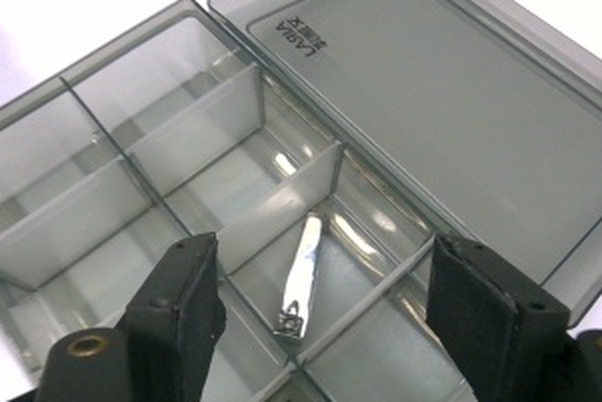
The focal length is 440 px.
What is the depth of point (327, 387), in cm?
16.6
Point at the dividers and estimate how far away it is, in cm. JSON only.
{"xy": [65, 235], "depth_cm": 16.8}
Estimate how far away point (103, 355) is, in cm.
6.4
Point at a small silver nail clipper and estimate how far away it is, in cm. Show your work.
Position in the image: (301, 275)
Edge pixels: (289, 336), (317, 217)
Apparent size = √((317 − 289)² + (336 − 217)²) = 122 px
Real size ≈ 5.2 cm
Distance from the camera = focal length × real size / apparent size = 440 × 5.2 / 122 = 18.8 cm
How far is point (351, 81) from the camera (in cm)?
21.7
